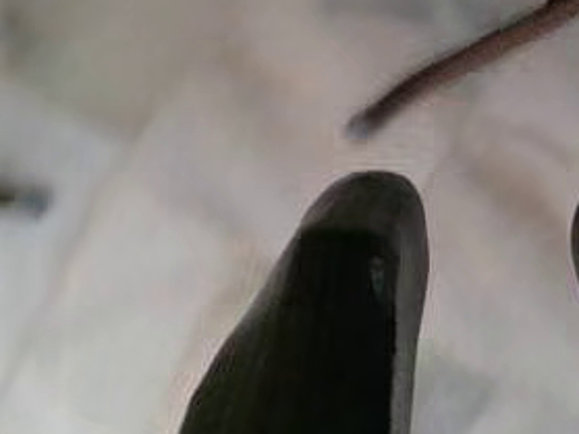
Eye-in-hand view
Next, the distance between the spot at (158, 403) and the spot at (17, 233). I need it in centimeters. Tell me briefly. Between the spot at (158, 403) and the spot at (17, 233), the distance is 22.7 cm.
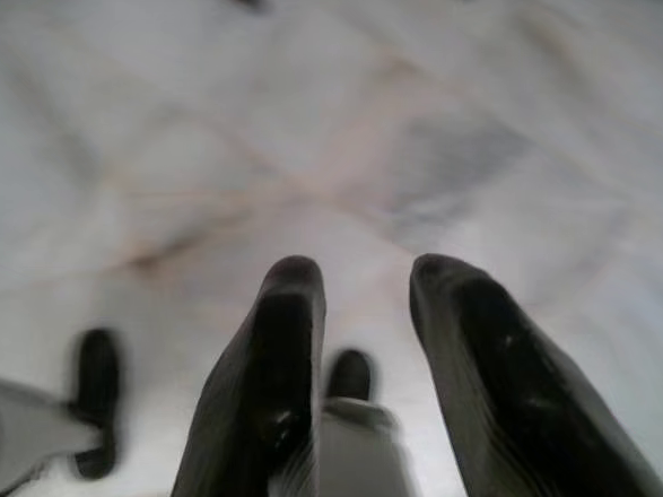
Next, the distance between the spot at (92, 345) and the spot at (209, 96). I need it in centimeters. Tell me briefly. Between the spot at (92, 345) and the spot at (209, 96), the distance is 43.5 cm.
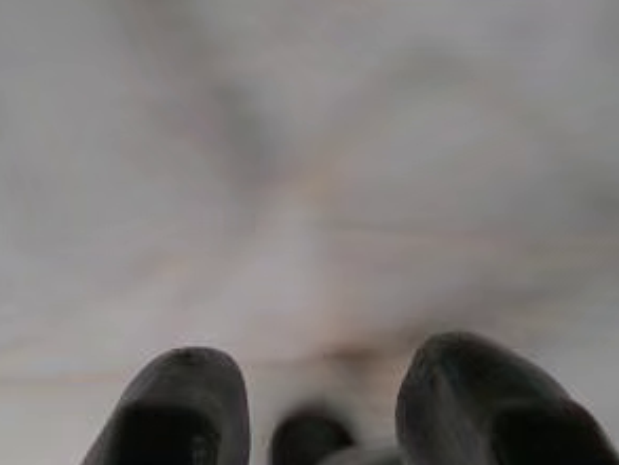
Next, the distance between the spot at (258, 15) and the spot at (151, 70). I need it in centimeters. Tell me briefly. Between the spot at (258, 15) and the spot at (151, 70), the distance is 10.2 cm.
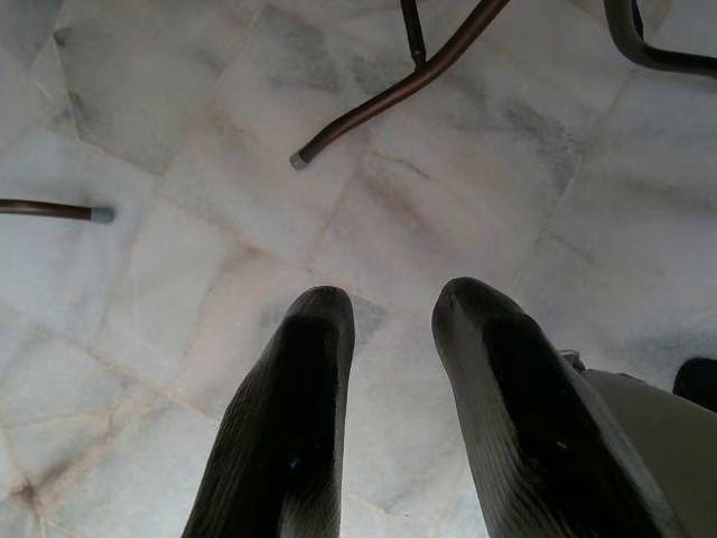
Next, the distance between the spot at (99, 326) and the spot at (376, 247). I need it in centimeters. Tell me briefly. Between the spot at (99, 326) and the spot at (376, 247), the distance is 46.0 cm.
